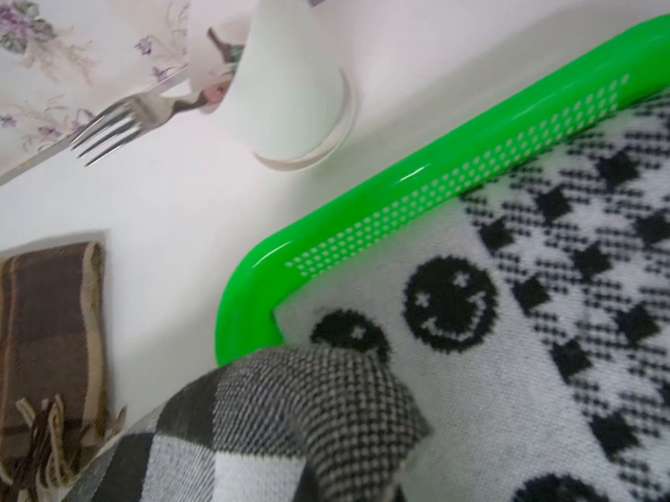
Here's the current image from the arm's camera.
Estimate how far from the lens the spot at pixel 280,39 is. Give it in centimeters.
23.3 centimeters
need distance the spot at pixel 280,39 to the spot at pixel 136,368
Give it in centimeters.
33.8 centimeters
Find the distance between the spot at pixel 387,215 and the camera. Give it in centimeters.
25.3 centimeters
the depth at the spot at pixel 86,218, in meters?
0.451 meters
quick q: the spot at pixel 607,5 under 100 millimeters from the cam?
No
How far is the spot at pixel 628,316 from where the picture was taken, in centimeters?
21.3 centimeters
